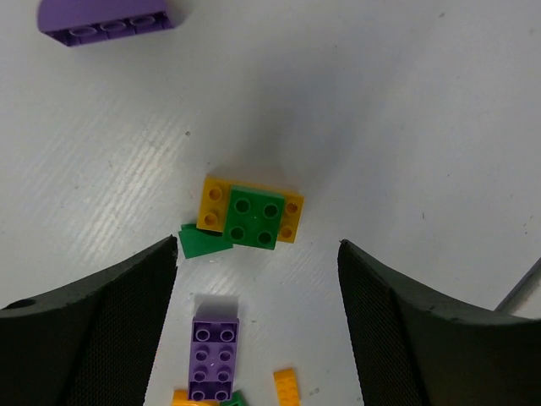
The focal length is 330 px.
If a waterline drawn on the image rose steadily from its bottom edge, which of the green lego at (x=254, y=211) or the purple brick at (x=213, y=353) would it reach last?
the green lego
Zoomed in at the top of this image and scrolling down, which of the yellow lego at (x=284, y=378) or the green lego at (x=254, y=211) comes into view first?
the green lego
